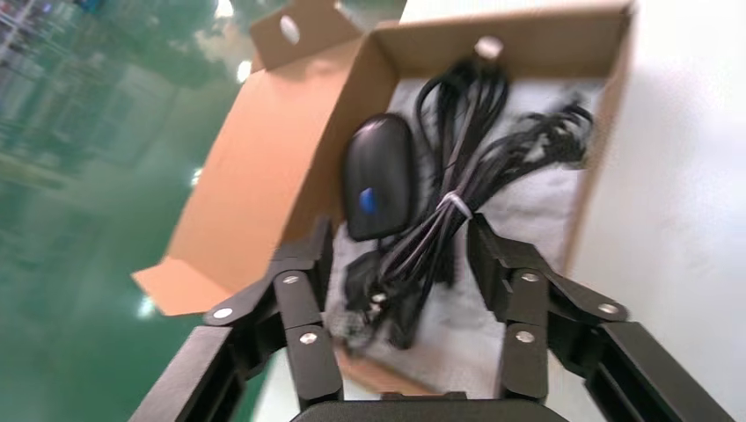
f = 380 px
[request] Is the box or the black mouse the nearer one?
[reply] black mouse
[request] For a two-finger grasp, how wide is the black mouse? Use cm. Just the number.
[reply] 5.4
[request] What's the biggest dimension of the black mouse? Use cm. Just the number.
[reply] 9.3
